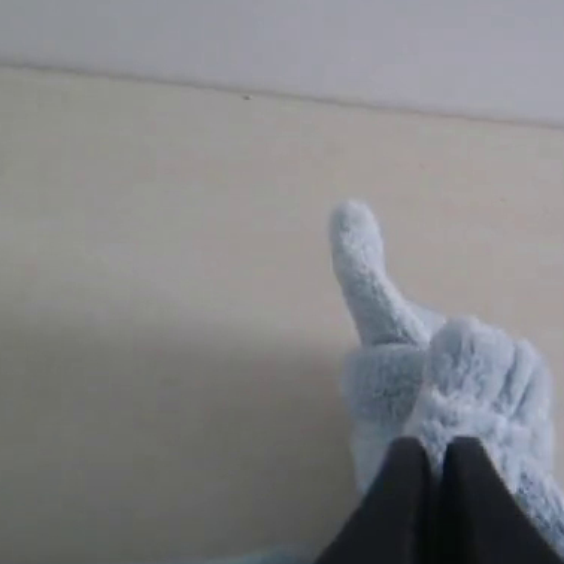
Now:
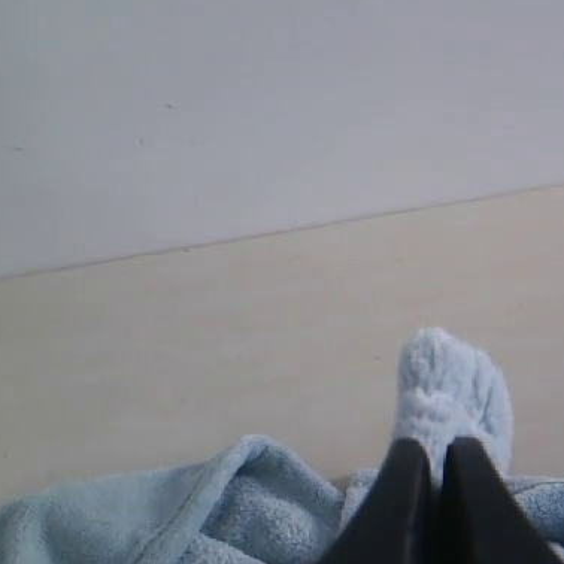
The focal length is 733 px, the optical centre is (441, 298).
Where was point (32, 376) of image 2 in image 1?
out of view
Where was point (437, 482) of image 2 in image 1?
on the gripper
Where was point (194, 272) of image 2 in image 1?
[264, 141]
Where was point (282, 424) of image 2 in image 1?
hidden
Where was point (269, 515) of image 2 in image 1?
out of view
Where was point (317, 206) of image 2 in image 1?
[496, 85]
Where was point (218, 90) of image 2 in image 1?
out of view
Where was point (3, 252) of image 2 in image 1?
out of view
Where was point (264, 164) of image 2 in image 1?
out of view
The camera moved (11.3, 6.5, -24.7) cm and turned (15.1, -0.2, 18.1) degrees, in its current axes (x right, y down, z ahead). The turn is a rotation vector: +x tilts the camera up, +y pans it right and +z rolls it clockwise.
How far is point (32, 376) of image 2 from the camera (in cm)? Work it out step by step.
In image 1: out of view, so can't triangulate
Depth by eye ~ 49.8 cm
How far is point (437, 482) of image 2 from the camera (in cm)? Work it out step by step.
In image 1: it moves with the camera, so can't triangulate
Depth by eye ~ 10.1 cm
